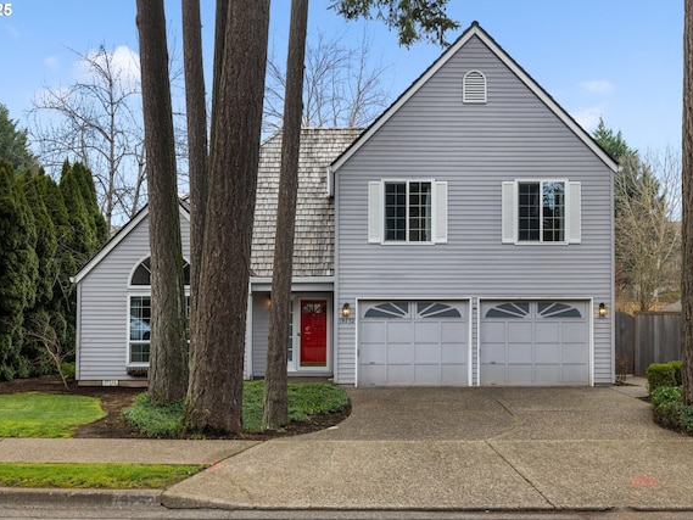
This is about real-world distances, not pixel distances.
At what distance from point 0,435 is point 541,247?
12.4 metres

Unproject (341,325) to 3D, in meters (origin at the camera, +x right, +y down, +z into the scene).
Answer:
(-0.12, 1.64, 16.39)

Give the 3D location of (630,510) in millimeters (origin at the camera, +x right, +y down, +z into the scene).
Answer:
(2826, 2498, 6546)

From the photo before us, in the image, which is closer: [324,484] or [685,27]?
[324,484]

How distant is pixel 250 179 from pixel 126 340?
929 cm

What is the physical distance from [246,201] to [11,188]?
11.6 metres

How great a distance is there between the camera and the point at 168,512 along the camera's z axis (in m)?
6.50

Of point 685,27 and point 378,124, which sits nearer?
point 685,27

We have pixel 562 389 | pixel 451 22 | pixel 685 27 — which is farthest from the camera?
pixel 562 389

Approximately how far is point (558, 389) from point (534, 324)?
1.70 meters

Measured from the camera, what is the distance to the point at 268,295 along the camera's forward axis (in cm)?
1778

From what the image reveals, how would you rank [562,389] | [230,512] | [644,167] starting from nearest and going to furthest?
[230,512] < [562,389] < [644,167]

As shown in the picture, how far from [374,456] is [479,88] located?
1103 cm

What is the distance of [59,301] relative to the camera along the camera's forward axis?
20.3 meters

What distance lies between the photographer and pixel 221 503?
660 cm

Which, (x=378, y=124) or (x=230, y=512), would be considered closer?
(x=230, y=512)

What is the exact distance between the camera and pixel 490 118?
54.3 feet

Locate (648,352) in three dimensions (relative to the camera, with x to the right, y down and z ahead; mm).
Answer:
(8692, 2663, 18914)

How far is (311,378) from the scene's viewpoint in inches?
697

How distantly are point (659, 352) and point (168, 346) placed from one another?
14057mm

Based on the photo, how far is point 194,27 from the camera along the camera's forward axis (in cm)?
1173

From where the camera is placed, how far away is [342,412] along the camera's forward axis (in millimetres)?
12242

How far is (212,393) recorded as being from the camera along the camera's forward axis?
31.2 feet
